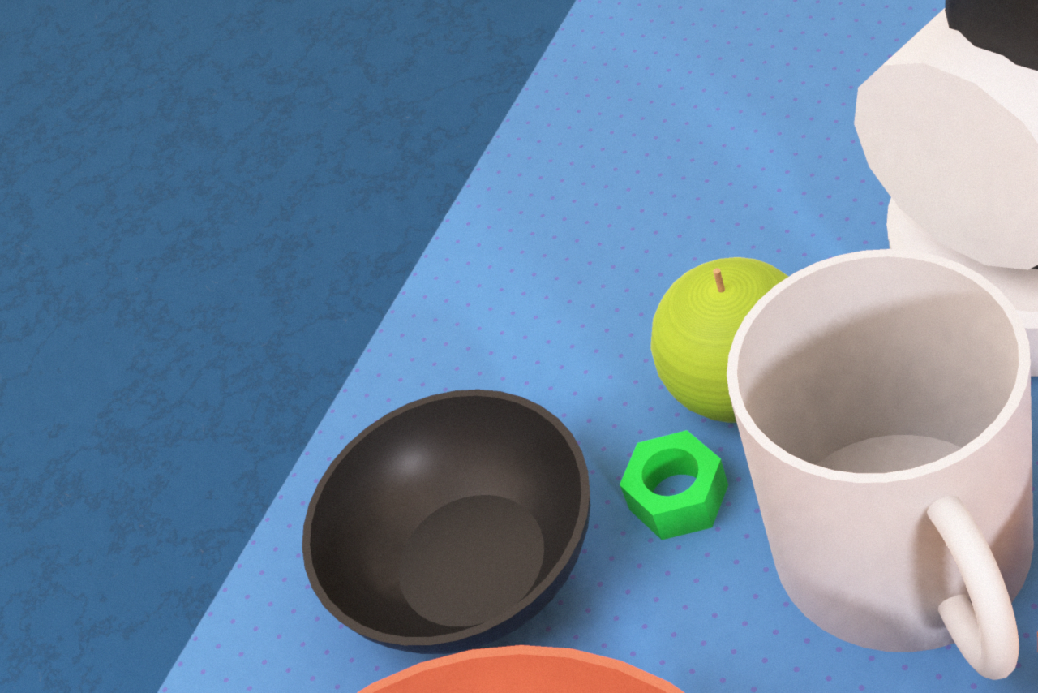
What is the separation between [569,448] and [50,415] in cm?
137.6

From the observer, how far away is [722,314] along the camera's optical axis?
51.5 centimetres

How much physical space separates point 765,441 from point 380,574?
17.9cm

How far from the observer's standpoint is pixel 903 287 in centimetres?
46.3

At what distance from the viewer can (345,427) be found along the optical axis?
60.3 centimetres

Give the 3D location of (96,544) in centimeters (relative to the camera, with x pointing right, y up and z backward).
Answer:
(-46.2, -21.7, -161.9)

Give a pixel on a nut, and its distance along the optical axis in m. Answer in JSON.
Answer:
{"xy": [666, 464], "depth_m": 0.539}

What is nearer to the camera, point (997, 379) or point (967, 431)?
point (997, 379)

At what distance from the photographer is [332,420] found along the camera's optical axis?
1.991 ft

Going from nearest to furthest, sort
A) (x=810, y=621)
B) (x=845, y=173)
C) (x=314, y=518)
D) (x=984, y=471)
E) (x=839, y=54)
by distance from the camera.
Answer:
(x=984, y=471) → (x=810, y=621) → (x=314, y=518) → (x=845, y=173) → (x=839, y=54)

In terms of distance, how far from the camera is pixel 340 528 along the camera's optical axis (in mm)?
541

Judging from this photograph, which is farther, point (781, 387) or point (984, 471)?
point (781, 387)

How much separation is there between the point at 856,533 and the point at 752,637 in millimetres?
82

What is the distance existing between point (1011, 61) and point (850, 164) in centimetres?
17.4

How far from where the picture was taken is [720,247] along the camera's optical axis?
24.00 inches

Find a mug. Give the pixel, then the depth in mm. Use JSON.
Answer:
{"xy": [887, 405], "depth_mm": 512}

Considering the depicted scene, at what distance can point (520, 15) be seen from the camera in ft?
6.61

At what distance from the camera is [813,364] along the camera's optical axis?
48.9 centimetres

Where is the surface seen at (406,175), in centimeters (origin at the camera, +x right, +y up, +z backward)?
(-14.2, 21.5, -186.8)
